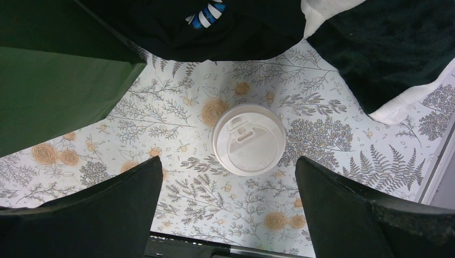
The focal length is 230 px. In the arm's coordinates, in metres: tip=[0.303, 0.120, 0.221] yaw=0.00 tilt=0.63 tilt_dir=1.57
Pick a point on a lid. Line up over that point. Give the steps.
Lid: pixel (248, 137)
Spot straight below the gripper: (229, 123)
Offset right in the image: about 0.022 m
Offset up in the image: about -0.017 m
Image right, in the arm's axes = (cos(yaw), sin(yaw)) = (cos(0.00), sin(0.00)) = (1.000, 0.000)
Image up, in the arm's axes = (-sin(yaw), cos(yaw)) = (0.000, 1.000)
Move = offset right * image right + offset up * image up = 0.022 * (1.000, 0.000) + (-0.017) * (0.000, 1.000) = (0.022, -0.017) m
New position = tip + move = (0.303, 0.120) + (0.022, -0.017) = (0.325, 0.103) m
Length of the move = sqrt(0.022^2 + (-0.017)^2) = 0.028 m
Lined up to begin with (within 0.02 m)? 0.028 >= 0.02, so no
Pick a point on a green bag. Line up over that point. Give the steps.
Green bag: pixel (70, 68)
Spot straight below the gripper: (229, 123)
Offset right in the image: about -0.124 m
Offset up in the image: about 0.060 m
Image right, in the arm's axes = (cos(yaw), sin(yaw)) = (cos(0.00), sin(0.00)) = (1.000, 0.000)
Image up, in the arm's axes = (-sin(yaw), cos(yaw)) = (0.000, 1.000)
Move = offset right * image right + offset up * image up = -0.124 * (1.000, 0.000) + 0.060 * (0.000, 1.000) = (-0.124, 0.060) m
New position = tip + move = (0.303, 0.120) + (-0.124, 0.060) = (0.179, 0.180) m
Length of the move = sqrt((-0.124)^2 + 0.060^2) = 0.138 m
Lined up to begin with (within 0.02 m)? 0.138 >= 0.02, so no
